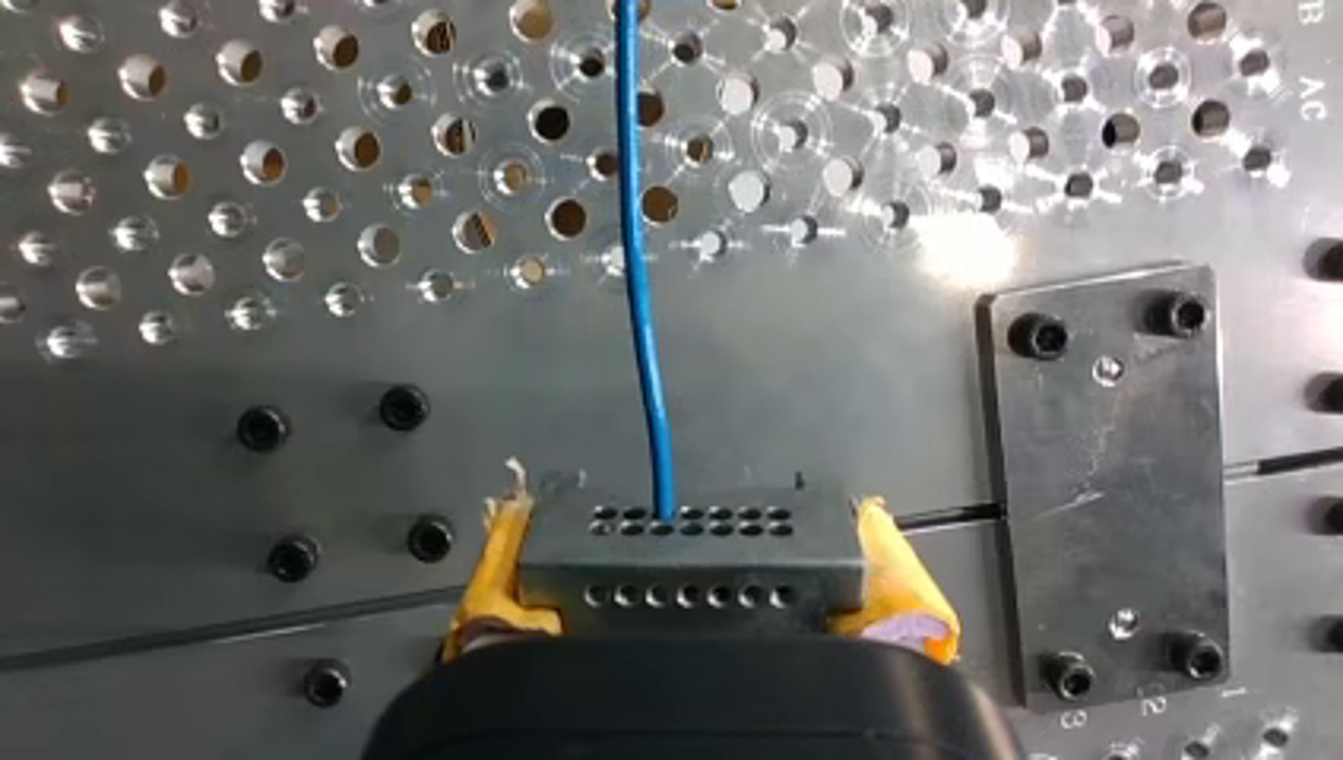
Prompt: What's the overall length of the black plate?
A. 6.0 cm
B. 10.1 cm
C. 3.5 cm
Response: B.

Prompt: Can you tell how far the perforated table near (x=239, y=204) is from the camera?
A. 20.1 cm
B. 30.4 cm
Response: A.

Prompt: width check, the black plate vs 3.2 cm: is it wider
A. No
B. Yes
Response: B.

